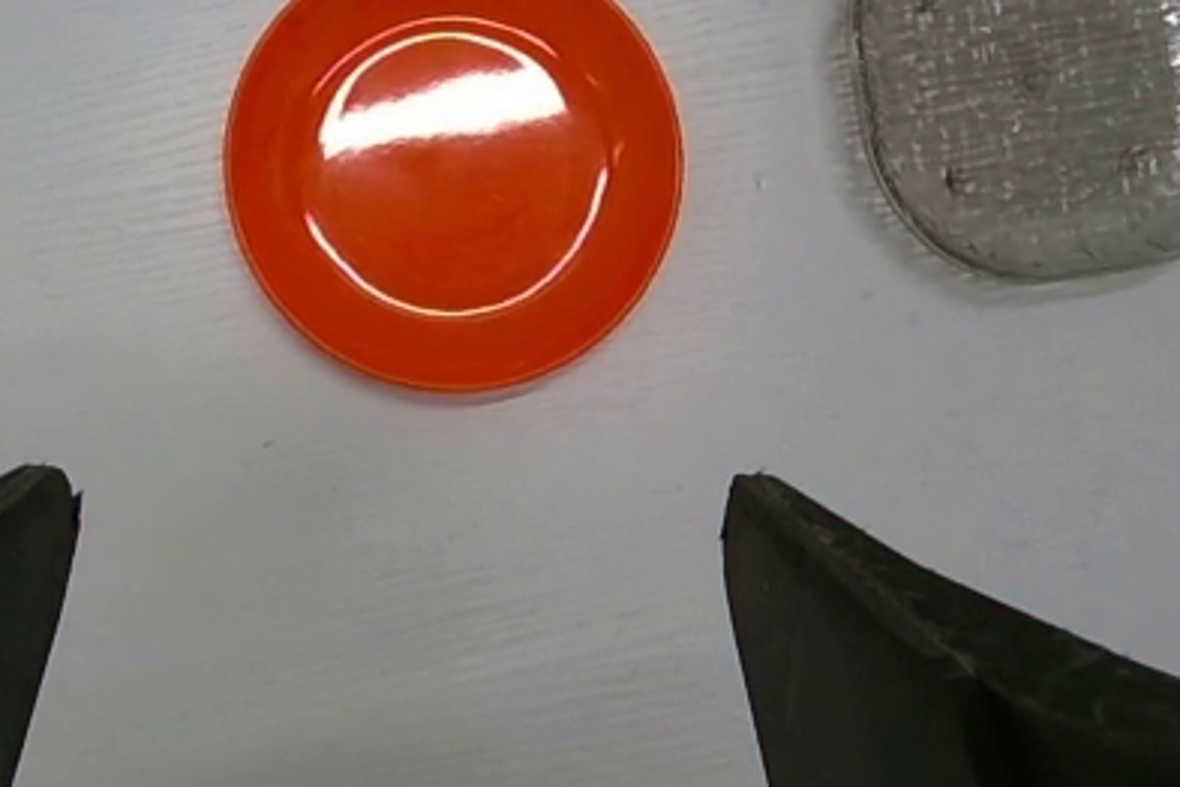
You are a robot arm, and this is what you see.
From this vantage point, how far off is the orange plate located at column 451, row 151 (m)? ~0.401 m.
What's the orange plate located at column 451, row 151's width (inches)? ~5.9 in.
